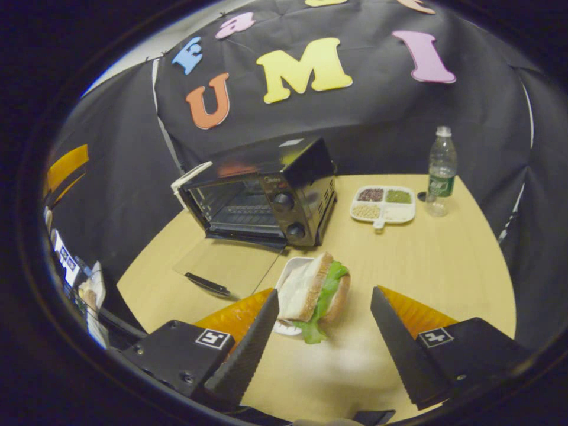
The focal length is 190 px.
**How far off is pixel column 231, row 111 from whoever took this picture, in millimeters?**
695

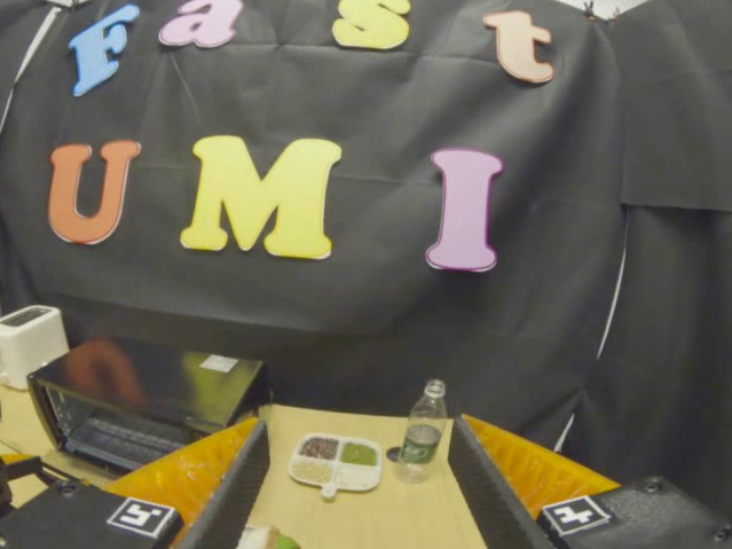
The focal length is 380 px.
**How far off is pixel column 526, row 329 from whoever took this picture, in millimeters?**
796

